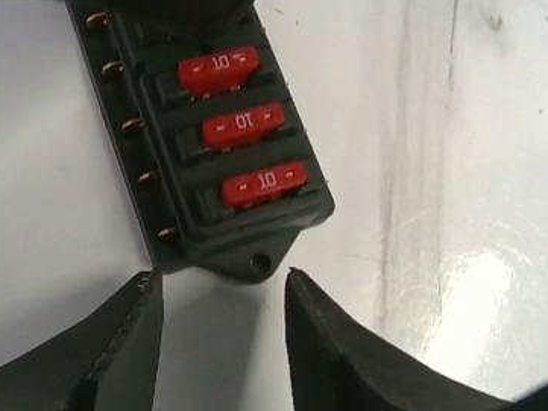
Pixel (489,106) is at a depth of 7.9 in.
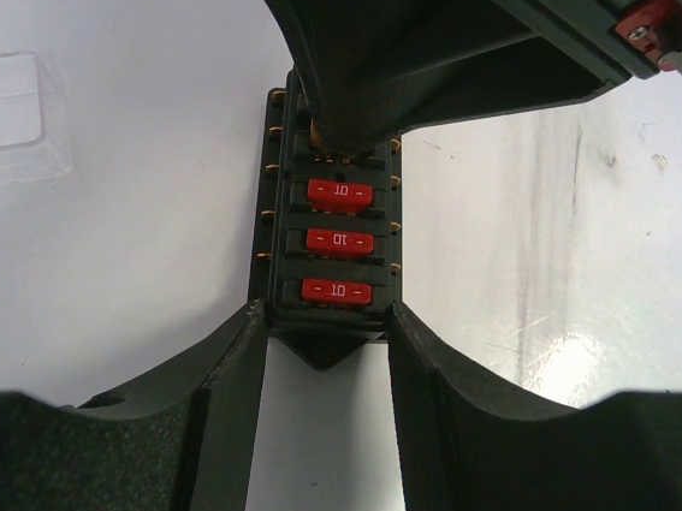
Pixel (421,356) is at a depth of 4.1 in.
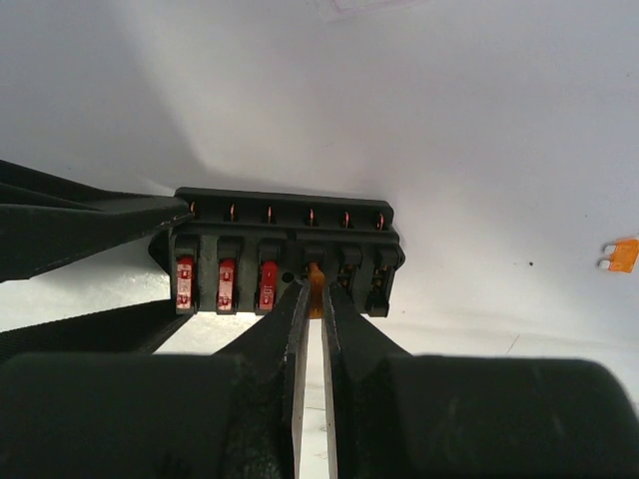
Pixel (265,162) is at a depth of 6.5 in.
